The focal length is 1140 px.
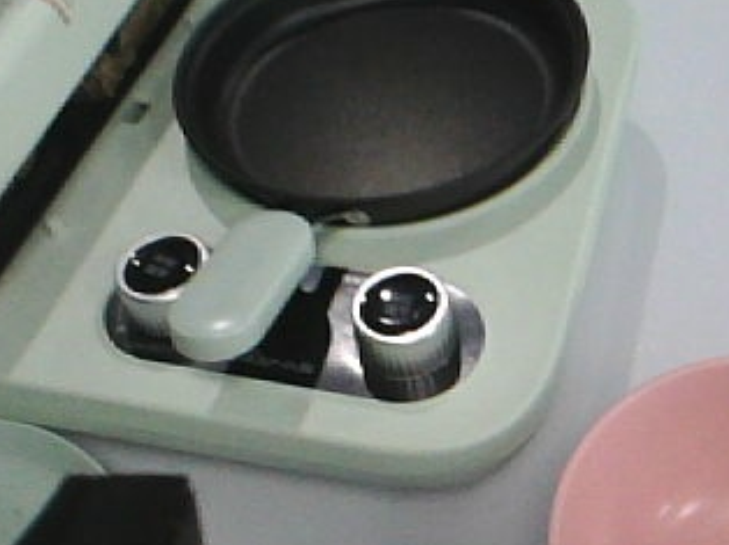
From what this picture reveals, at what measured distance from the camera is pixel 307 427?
0.364 meters

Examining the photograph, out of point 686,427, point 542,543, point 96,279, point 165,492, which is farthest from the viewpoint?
point 96,279

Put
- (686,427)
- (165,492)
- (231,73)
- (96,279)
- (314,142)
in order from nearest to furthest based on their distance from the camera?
(165,492), (686,427), (96,279), (314,142), (231,73)

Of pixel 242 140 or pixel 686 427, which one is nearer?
pixel 686 427

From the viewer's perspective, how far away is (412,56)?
1.573ft

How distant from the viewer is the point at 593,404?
41.8 cm

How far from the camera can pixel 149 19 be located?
51.1cm

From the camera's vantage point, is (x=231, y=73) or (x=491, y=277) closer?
(x=491, y=277)

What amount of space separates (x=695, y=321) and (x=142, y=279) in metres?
0.207

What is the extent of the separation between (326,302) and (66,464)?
0.111 meters

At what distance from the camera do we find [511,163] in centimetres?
40.5

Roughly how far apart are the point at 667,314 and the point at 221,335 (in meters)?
0.187

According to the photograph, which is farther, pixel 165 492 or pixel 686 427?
pixel 686 427

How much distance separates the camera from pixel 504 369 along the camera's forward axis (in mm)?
364

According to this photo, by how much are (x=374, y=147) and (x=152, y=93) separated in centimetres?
10.4

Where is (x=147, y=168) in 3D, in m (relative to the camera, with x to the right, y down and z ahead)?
(-0.084, -0.041, 0.454)

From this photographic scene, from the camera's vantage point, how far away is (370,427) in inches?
14.16

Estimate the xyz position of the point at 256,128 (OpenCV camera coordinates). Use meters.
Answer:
(-0.043, -0.058, 0.461)

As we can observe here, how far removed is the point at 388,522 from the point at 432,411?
6.2 centimetres

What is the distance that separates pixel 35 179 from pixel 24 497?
122 millimetres

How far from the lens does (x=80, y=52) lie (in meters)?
0.426

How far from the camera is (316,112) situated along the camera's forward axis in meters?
0.463

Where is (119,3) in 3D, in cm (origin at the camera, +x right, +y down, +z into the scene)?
(-9.3, -10.3, 44.5)
